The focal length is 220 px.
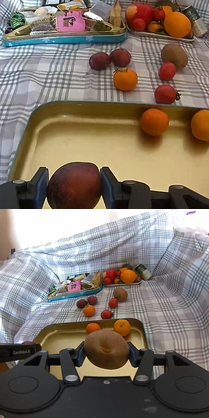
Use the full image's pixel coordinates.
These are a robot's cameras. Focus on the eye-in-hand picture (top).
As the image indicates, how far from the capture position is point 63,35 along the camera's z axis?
1.556 feet

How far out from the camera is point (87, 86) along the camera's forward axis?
1.252 feet

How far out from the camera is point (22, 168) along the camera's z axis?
23.9 cm

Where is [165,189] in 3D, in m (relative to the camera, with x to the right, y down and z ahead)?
(0.077, 0.101, 0.245)

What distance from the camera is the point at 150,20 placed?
1.747 feet

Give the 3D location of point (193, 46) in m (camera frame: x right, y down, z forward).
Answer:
(0.233, -0.151, 0.524)

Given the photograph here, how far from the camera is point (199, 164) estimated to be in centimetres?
27.4

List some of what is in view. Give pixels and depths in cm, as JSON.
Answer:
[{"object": "gold-lined metal tray", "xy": [101, 147], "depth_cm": 28.4}, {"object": "plum", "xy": [74, 194], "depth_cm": 11.4}, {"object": "gold tray", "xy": [43, 132], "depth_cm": 29.3}]

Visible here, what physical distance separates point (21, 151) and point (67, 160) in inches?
2.31

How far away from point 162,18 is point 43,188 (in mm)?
522

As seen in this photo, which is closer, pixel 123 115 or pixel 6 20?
pixel 123 115

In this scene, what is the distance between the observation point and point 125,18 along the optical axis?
0.580m

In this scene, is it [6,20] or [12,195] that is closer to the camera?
[12,195]

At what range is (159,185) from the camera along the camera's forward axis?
0.249m

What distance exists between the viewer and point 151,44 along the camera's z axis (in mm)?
513

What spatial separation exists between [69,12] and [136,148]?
373mm

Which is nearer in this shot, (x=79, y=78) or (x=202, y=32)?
(x=79, y=78)

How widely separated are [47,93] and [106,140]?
0.139 m
